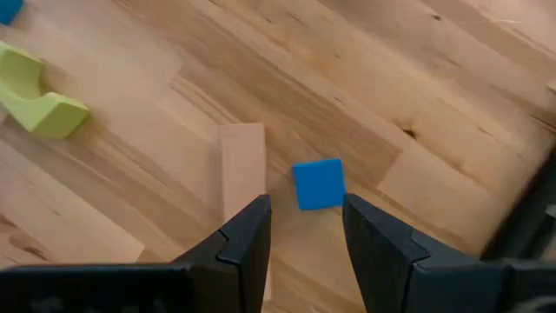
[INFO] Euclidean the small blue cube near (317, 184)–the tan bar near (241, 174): 6 cm
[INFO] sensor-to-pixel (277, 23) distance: 22 cm
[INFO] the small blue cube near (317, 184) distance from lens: 19 cm
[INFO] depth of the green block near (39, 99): 18 cm
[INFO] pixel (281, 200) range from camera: 22 cm
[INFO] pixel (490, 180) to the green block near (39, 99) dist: 32 cm
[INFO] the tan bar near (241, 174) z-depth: 22 cm
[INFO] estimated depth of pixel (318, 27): 22 cm
